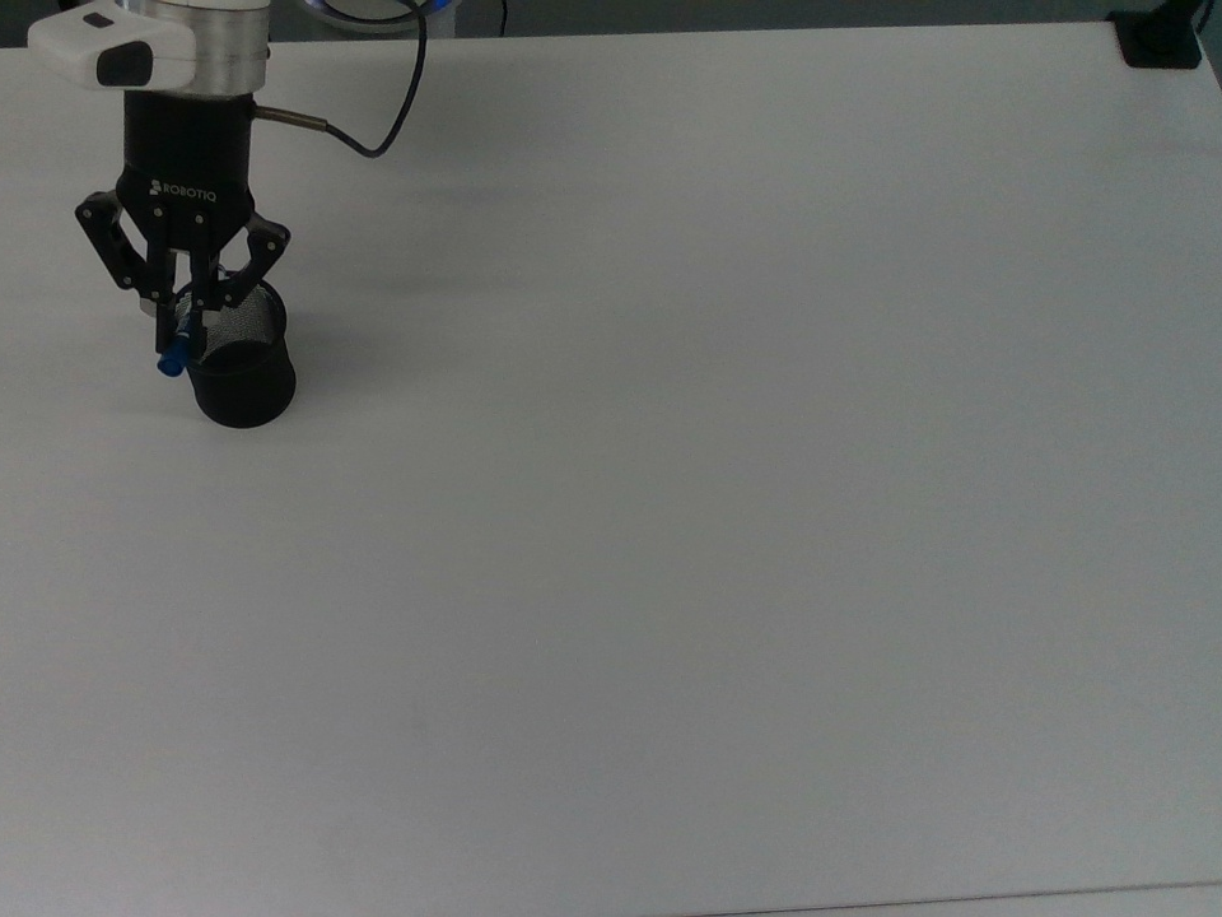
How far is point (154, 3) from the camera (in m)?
0.62
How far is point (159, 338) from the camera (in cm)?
75.2
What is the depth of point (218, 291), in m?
0.74
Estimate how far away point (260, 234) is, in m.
0.72
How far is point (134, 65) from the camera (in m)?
0.61
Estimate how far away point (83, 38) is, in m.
0.60
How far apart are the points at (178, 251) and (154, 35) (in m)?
0.15
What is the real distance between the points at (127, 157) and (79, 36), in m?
0.09
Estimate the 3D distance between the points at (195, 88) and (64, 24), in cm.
7.4
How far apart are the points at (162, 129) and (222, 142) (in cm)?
3.4
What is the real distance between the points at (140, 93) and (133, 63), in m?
0.05
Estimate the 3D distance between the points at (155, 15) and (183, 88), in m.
0.04
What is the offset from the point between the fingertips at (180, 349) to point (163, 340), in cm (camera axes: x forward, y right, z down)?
-1.2, -0.8, -0.5
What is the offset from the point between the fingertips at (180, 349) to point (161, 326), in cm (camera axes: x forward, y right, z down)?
-2.0, -0.7, -1.3
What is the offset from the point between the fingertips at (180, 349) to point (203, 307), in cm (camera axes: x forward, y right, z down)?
-2.9, 2.2, -2.5
